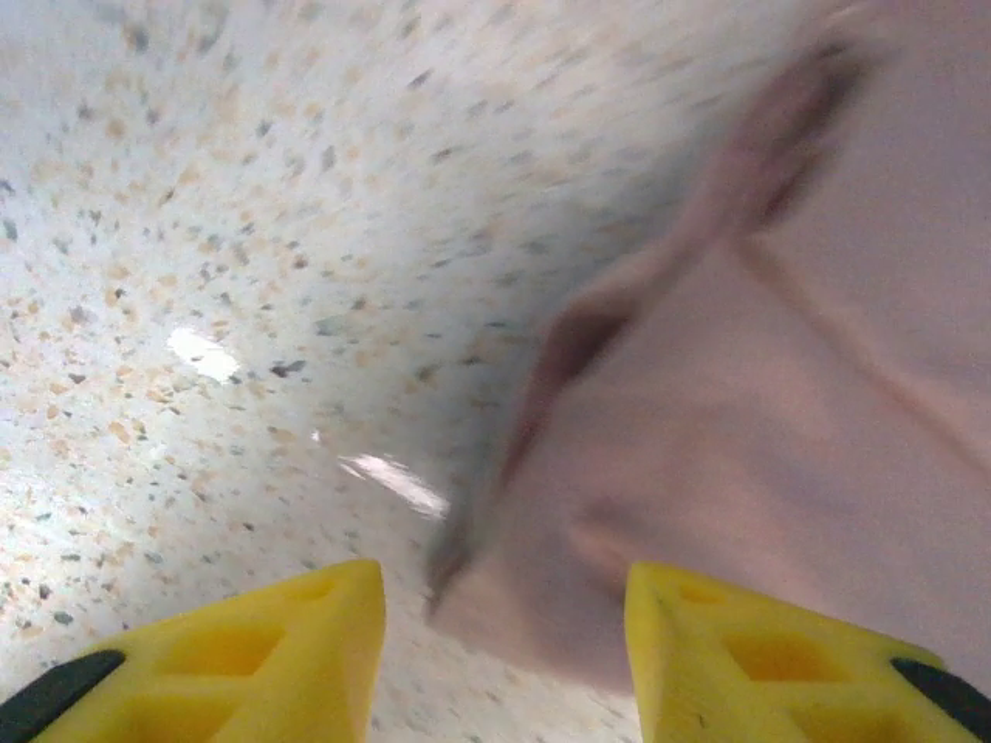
In the approach direction, what's the distance between the fingertips and the pink fabric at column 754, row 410? -> 38 mm
Please say if the pink fabric is on the left or right of the tool. -> right
